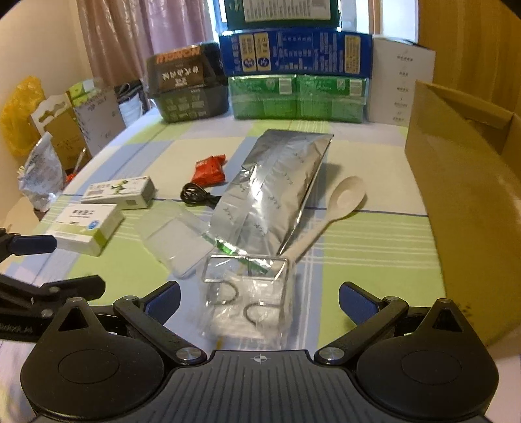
Query: How far away does the black container sit from the point where this was shot? Round it.
Result: 0.42 m
Query: In the real world, how wide is the silver foil pouch seen at 257,213? Round it.
Result: 0.08 m
Query: Could you check which is nearer to the camera, the cardboard box seen at 400,62 or the silver foil pouch seen at 257,213?
Result: the silver foil pouch
Query: What is the distance between the camera and the green box seen at 259,96? Round it.
Result: 0.42 m
